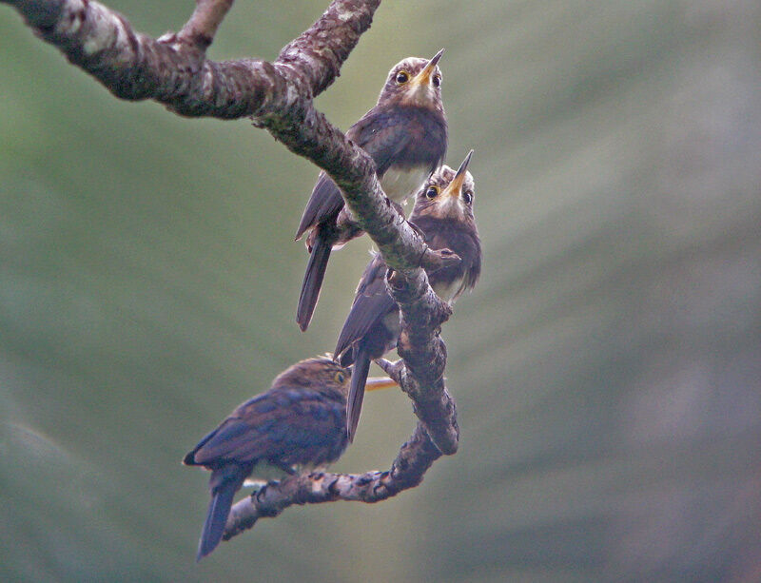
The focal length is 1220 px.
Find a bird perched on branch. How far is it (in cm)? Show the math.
Pixel: (448, 281)
Edge pixels: (348, 433), (471, 150)
Size in pixels = sqrt((471 - 348)**2 + (433 - 150)**2) = 309 px
True size ~ 15.5 cm
Depth = focal length * true size / size in pixels = 1220 * 15.5 / 309 = 61.2 cm
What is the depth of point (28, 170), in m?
0.449
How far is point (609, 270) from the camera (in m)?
0.471
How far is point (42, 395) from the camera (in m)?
0.450
